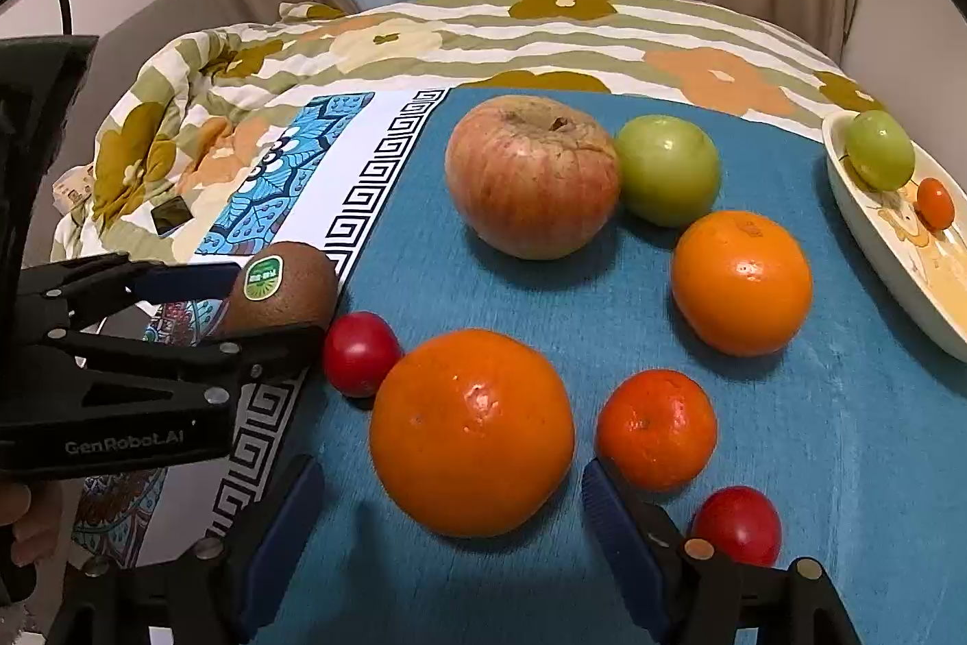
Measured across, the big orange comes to 56 mm.
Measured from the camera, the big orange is 99 mm away.
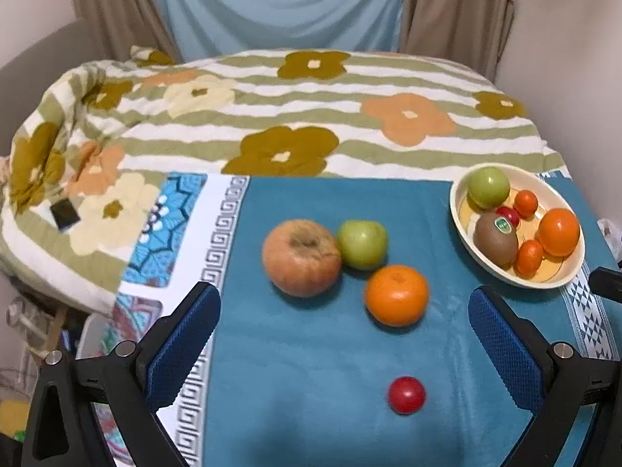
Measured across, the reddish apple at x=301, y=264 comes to 68 mm.
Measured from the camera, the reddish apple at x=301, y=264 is 242 mm away.
